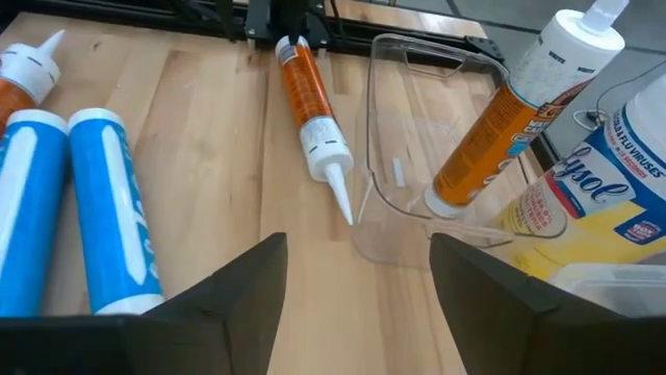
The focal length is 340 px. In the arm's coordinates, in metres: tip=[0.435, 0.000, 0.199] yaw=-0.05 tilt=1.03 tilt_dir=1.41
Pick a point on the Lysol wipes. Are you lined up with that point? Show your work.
Lysol wipes: pixel (603, 178)
Where the gripper would land if lowered straight down: (296, 368)
Gap right in the picture ~ 0.213 m
Gap up in the picture ~ 0.111 m
Picture right, in the arm's axes = (cos(yaw), sin(yaw)) = (cos(-0.05), sin(-0.05)) = (0.999, -0.050)
Picture up, in the arm's axes = (-sin(yaw), cos(yaw)) = (0.050, 0.999)
Move = gap right * picture right + gap up * picture up = 0.213 * (0.999, -0.050) + 0.111 * (0.050, 0.999) = (0.218, 0.100) m
New position = tip + move = (0.435, 0.000) + (0.218, 0.100) = (0.653, 0.100) m
Length of the move = sqrt(0.218**2 + 0.100**2) = 0.240 m
Lined up (within 0.02 m)? 0.240 >= 0.02, so no
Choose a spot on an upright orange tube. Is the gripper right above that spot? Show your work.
Upright orange tube: pixel (500, 124)
Where the gripper would land if lowered straight down: (296, 368)
Gap right in the picture ~ 0.144 m
Gap up in the picture ~ 0.161 m
Picture right, in the arm's axes = (cos(yaw), sin(yaw)) = (cos(-0.05), sin(-0.05)) = (0.999, -0.050)
Picture up, in the arm's axes = (-sin(yaw), cos(yaw)) = (0.050, 0.999)
Move = gap right * picture right + gap up * picture up = 0.144 * (0.999, -0.050) + 0.161 * (0.050, 0.999) = (0.152, 0.154) m
New position = tip + move = (0.435, 0.000) + (0.152, 0.154) = (0.587, 0.154) m
Length of the move = sqrt(0.152**2 + 0.154**2) = 0.216 m
Lined up (within 0.02 m)? 0.216 >= 0.02, so no
